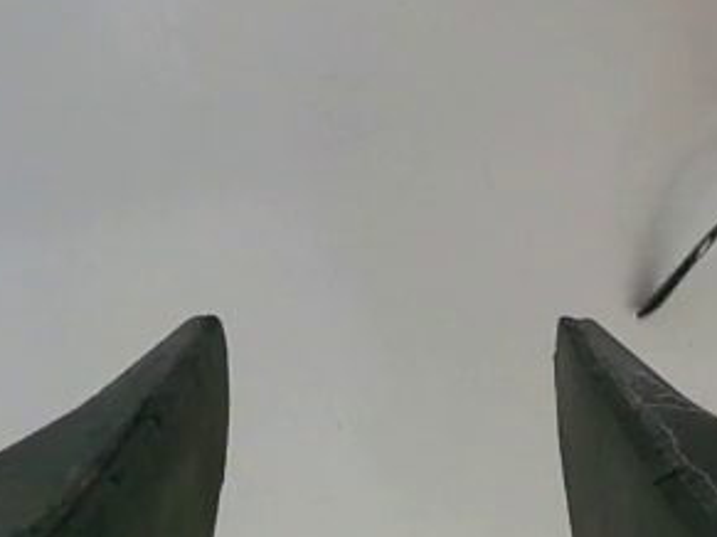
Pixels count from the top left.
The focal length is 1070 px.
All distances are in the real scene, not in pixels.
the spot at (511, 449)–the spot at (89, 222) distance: 16 cm
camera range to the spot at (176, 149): 36 cm
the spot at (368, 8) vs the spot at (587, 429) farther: the spot at (368, 8)
